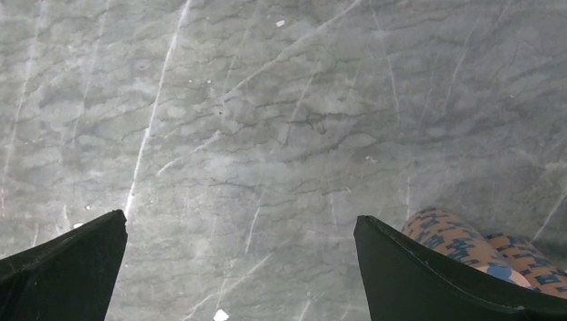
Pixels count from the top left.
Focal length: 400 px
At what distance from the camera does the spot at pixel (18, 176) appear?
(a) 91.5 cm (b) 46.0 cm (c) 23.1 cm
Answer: c
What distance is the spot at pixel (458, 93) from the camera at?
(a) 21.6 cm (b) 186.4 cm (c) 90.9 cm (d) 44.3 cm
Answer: a
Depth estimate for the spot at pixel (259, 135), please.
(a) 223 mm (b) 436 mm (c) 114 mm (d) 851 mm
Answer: a
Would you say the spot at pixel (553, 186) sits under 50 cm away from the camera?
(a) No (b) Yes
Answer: b
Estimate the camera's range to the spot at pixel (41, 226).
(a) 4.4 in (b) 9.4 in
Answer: b
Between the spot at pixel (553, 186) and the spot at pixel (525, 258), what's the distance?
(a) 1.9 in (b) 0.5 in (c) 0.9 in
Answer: a
